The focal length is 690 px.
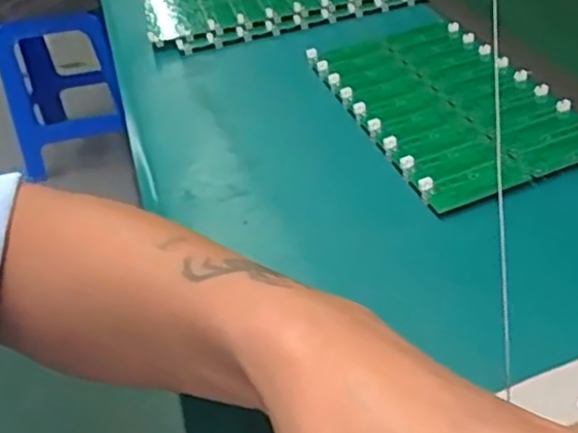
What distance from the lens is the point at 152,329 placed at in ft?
0.891

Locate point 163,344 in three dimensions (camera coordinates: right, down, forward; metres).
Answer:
(-0.044, 0.047, 0.272)

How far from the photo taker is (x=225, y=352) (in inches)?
9.51

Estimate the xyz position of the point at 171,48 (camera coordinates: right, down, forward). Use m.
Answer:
(-0.107, -0.158, 0.661)

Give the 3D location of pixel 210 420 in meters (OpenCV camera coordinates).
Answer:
(-0.032, 0.088, 0.321)

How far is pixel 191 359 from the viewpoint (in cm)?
26.5

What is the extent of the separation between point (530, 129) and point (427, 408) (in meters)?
0.319

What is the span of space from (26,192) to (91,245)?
61mm

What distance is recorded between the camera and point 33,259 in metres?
0.326

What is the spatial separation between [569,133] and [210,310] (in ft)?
1.016

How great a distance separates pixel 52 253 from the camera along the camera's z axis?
32.2 centimetres

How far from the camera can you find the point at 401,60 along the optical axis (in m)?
0.575

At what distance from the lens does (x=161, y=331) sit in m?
0.268

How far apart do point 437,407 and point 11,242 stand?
0.717 feet

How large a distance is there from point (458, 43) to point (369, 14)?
0.395ft

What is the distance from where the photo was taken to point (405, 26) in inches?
24.97

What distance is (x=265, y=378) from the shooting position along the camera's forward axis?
22.0cm
